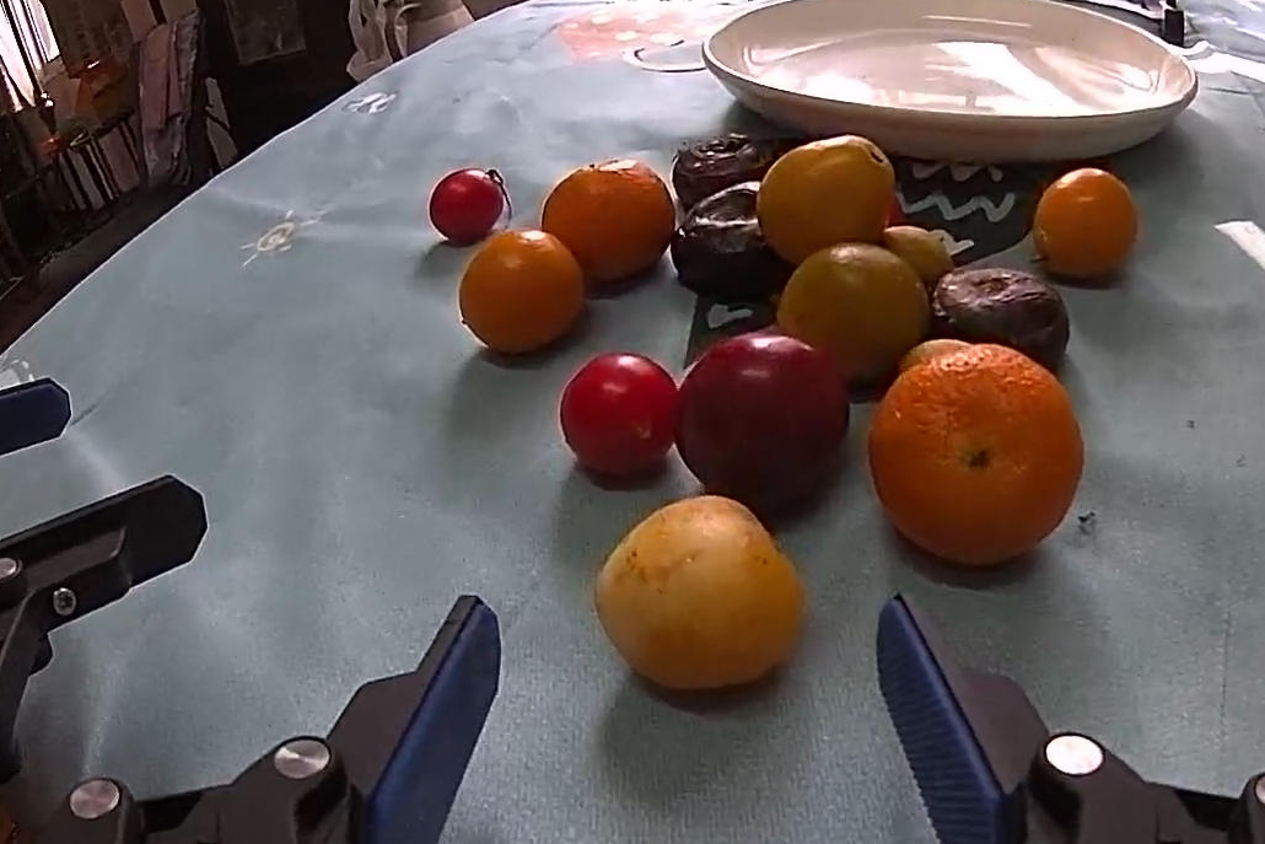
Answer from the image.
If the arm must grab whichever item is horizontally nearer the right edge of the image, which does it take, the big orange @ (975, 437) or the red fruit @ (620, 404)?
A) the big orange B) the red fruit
A
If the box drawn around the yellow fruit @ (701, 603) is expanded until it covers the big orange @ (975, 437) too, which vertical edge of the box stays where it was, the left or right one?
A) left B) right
A
